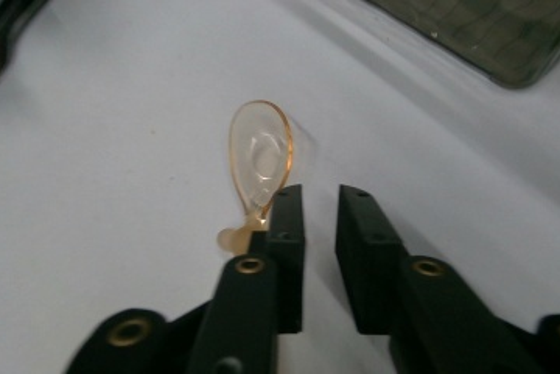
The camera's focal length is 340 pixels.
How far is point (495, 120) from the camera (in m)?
0.133
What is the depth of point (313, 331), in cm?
11.4
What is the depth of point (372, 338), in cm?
11.0
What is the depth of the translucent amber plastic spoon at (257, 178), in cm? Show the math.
Actual span: about 2.3 cm
Edge pixels: (232, 176), (285, 182)
Apparent span = sqrt((285 - 232)^2 + (182 - 176)^2) = 53 px
Depth = focal length * actual span / apparent span = 340 * 2.3 / 53 = 14.8 cm
